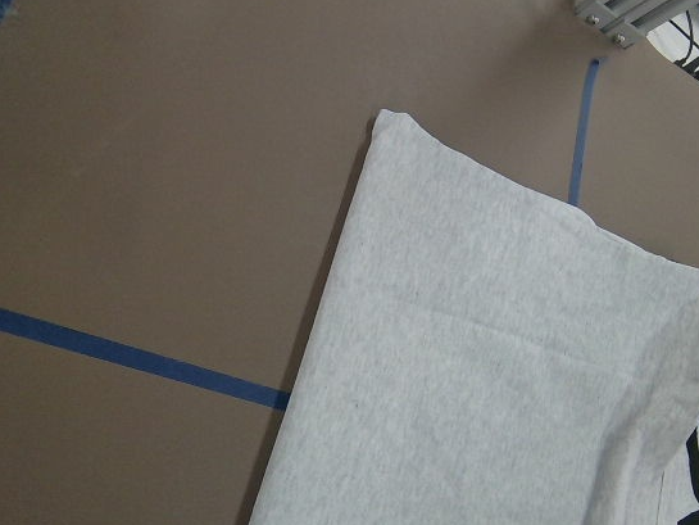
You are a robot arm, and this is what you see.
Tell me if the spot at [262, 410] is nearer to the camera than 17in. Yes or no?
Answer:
yes
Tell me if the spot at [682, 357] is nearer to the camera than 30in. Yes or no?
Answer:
yes
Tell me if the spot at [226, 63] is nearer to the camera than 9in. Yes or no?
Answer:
no
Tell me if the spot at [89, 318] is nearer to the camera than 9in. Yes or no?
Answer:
no
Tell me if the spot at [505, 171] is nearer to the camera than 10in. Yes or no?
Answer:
no
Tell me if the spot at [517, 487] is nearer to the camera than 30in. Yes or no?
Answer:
yes
